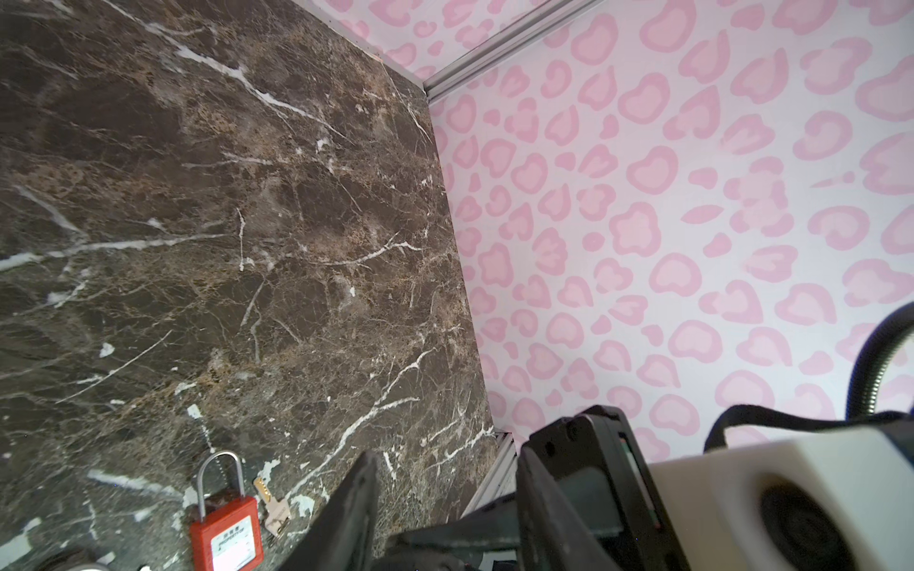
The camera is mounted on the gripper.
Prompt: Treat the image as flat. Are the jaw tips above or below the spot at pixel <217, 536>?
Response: above

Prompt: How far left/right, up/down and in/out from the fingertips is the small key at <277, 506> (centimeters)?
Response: 14.4 cm to the left / 20.2 cm down / 11.1 cm forward

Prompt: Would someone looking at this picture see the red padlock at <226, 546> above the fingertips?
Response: no

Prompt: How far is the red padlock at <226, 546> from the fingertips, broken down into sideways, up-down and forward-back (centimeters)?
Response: 15.6 cm to the left / 17.5 cm down / 6.9 cm forward

